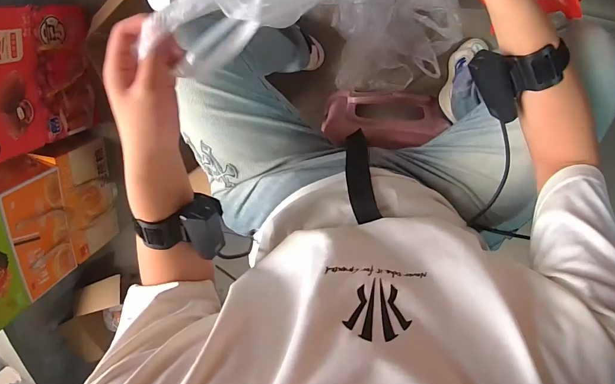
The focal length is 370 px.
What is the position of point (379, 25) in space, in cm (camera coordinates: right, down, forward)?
(16.3, -35.0, 71.5)

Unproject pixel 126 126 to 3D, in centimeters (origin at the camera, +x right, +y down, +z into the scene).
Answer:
(-15.3, -5.3, 27.9)

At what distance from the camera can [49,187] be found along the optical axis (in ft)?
2.906

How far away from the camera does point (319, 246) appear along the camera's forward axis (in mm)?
354

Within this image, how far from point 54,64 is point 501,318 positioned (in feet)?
3.868

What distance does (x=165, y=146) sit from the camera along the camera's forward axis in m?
0.307

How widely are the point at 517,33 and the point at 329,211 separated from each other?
280 millimetres

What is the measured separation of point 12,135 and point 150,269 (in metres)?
0.736

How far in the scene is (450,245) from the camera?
32.1 cm

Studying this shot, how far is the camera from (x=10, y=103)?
0.718 meters

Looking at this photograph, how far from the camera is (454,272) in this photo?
28.7 cm

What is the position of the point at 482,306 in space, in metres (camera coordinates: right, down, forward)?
(0.129, 0.087, 0.237)

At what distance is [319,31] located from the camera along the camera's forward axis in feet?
2.769

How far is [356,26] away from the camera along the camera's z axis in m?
0.716

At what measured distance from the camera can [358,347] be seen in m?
0.228
